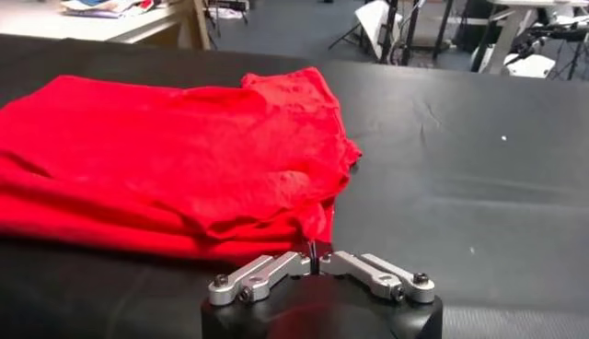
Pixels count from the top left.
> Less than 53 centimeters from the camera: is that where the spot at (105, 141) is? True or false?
True.
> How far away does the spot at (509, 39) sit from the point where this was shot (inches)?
54.6 inches.
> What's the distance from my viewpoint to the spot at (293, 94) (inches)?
17.2 inches.
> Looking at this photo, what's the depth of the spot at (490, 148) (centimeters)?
38.7 centimeters.
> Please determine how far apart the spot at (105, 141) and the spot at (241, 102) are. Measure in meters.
0.172 meters.
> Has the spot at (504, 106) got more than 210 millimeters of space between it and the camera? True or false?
True.
